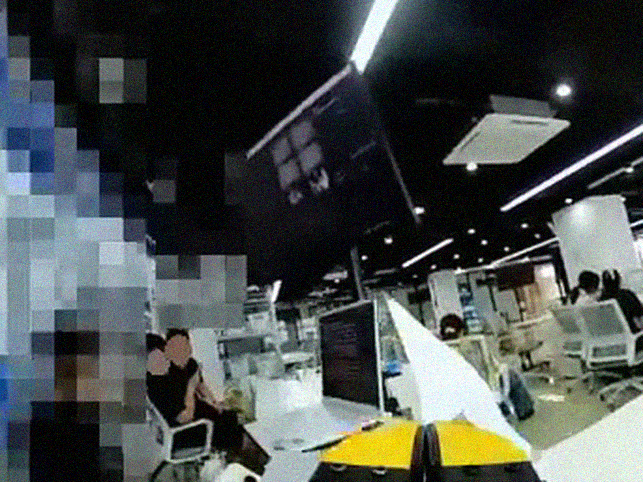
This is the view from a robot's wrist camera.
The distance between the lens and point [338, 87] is 0.80 m.
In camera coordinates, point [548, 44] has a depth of 2.38 m.
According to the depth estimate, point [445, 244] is 4.90 m from the camera.
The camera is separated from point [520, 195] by 4.74 m.
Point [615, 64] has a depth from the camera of 2.47 m.
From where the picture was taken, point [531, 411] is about 2.78 m away.
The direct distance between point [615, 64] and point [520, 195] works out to 2.48 m.
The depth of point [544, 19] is 2.14 m.
